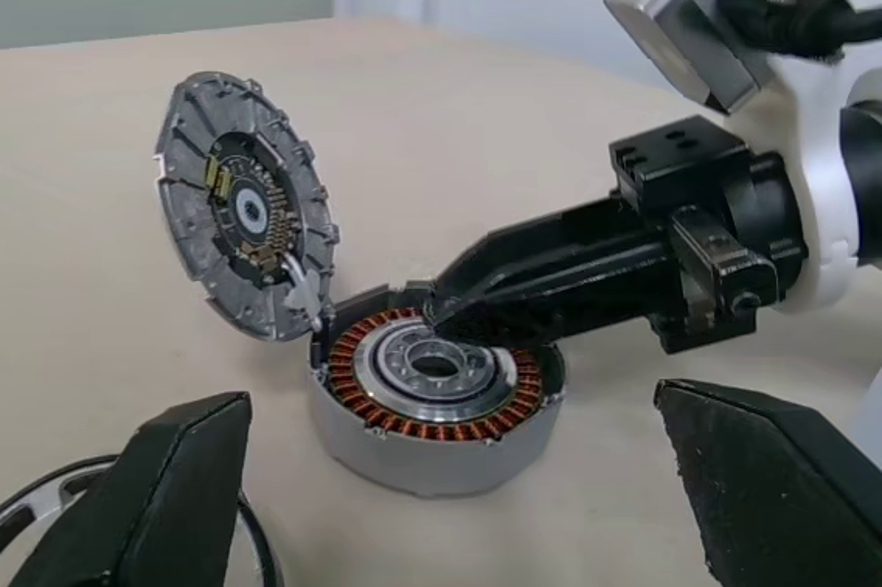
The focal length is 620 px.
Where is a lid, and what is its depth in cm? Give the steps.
Location: (241, 191)
Opposite edges: (201, 73), (293, 339)
Size in the image = √((293 - 201)² + (339 - 73)²) = 281 px
Real size ≈ 8.4 cm
Depth = focal length × real size / size in the image = 620 × 8.4 / 281 = 18.5 cm
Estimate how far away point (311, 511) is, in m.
0.178
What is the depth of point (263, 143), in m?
0.207
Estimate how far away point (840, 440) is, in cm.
7.2
